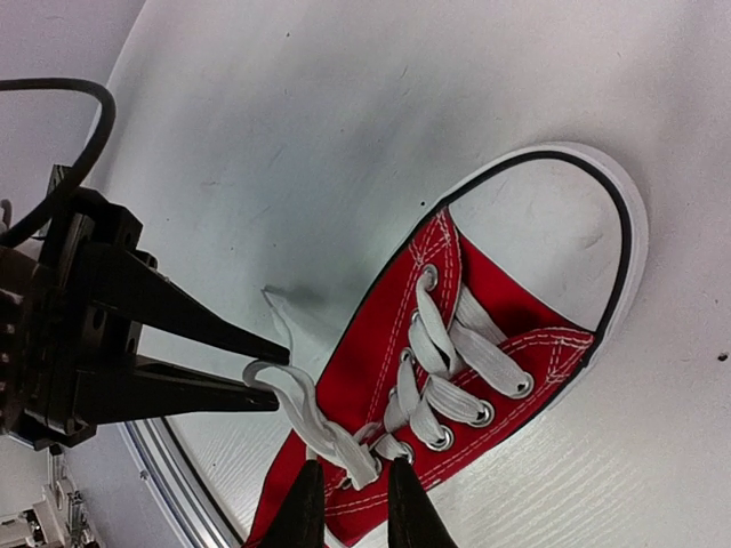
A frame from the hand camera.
how far in front of the tool tip is the shoe @ [500, 299], along the approach
Answer in mm. Digits only.
43
Looking at the image, is the shoe @ [500, 299] situated on the gripper's left or right?
right
